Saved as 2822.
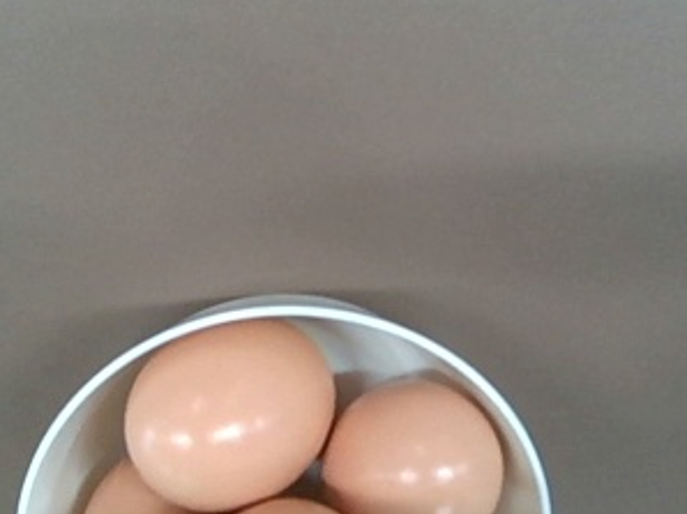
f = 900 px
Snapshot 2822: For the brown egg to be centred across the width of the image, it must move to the right.
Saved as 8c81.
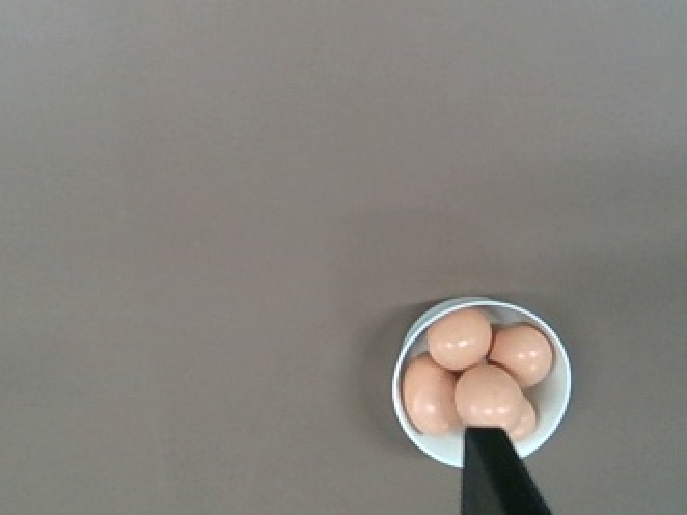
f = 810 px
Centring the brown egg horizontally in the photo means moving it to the left.
